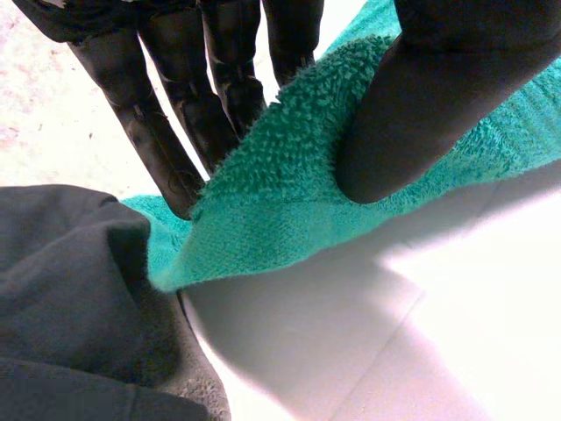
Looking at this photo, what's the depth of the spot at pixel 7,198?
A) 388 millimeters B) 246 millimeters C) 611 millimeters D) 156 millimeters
D
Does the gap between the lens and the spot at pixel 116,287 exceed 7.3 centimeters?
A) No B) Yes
B
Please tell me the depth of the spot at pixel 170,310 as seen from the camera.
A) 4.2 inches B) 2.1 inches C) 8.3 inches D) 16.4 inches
C
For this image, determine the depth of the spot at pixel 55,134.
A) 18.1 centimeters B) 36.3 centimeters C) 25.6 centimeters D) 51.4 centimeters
D
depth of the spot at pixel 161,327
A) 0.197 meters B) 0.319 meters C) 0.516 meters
A
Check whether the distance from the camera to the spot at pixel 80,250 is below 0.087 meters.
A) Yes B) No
B
